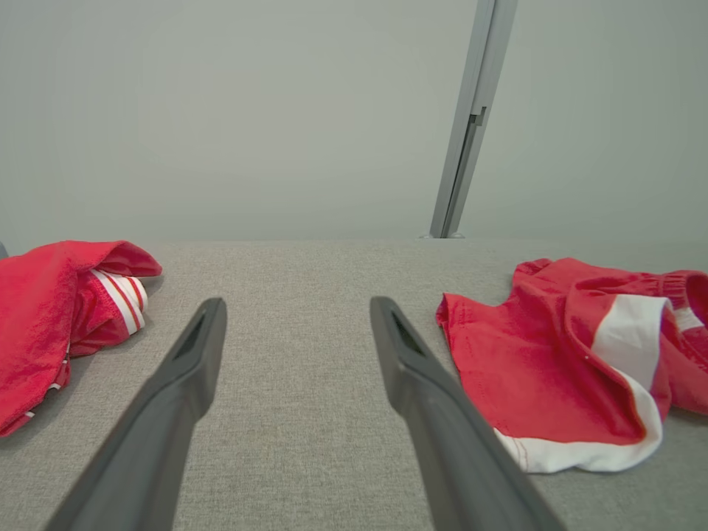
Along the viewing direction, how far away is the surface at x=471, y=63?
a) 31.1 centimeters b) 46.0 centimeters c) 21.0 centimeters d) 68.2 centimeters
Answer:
d
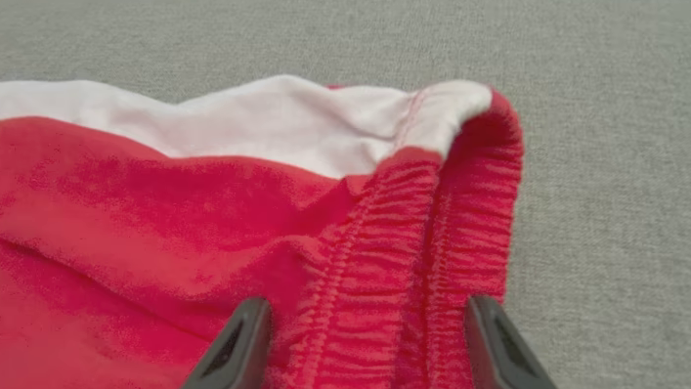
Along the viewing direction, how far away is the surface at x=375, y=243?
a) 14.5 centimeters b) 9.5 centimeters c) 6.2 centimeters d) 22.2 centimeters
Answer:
b
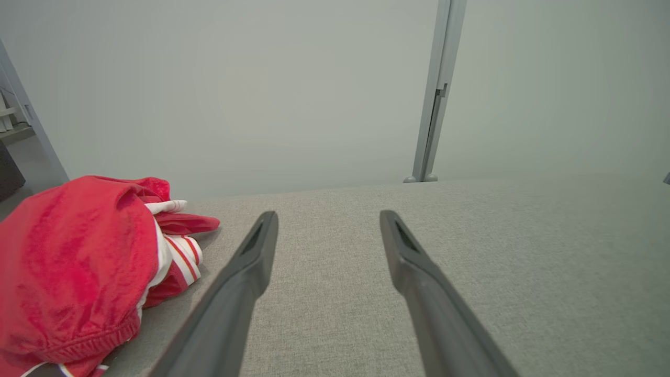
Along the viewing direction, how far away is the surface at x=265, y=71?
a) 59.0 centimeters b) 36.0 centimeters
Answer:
a
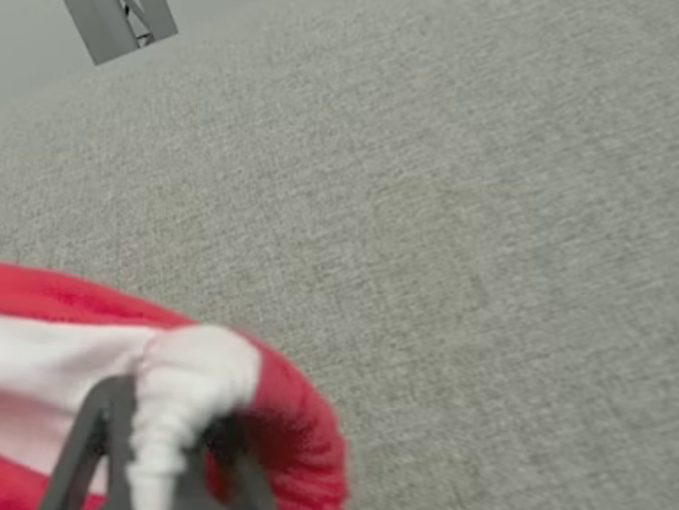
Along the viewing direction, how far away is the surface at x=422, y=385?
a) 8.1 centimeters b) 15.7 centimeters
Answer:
b
